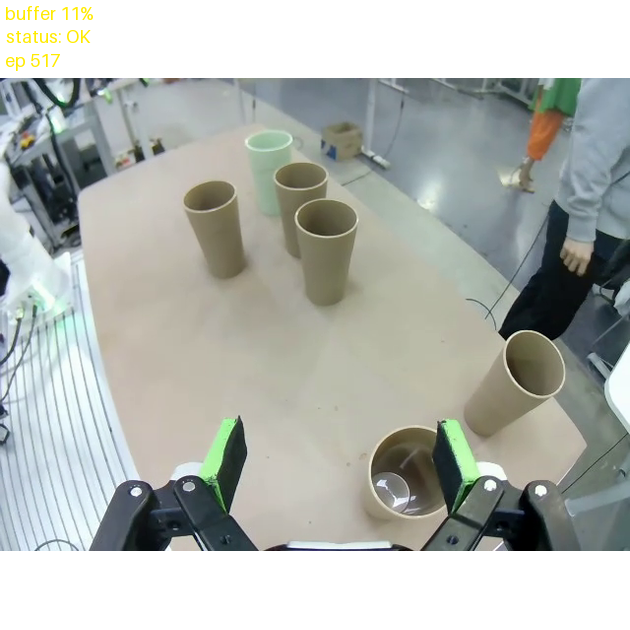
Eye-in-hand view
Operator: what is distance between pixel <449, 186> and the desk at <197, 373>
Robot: 2.42 m
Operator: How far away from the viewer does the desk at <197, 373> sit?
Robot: 0.53 m
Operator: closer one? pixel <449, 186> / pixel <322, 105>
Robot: pixel <449, 186>
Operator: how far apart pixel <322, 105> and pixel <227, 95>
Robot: 1.18 m
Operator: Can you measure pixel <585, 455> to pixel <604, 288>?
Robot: 1.12 m
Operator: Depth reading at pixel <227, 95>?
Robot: 3.44 m
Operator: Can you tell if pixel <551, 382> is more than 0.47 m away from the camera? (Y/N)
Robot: N
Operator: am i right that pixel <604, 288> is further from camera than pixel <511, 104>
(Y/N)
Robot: N
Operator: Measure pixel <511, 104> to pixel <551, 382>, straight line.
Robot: 5.06 m
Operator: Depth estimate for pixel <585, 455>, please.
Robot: 1.25 m
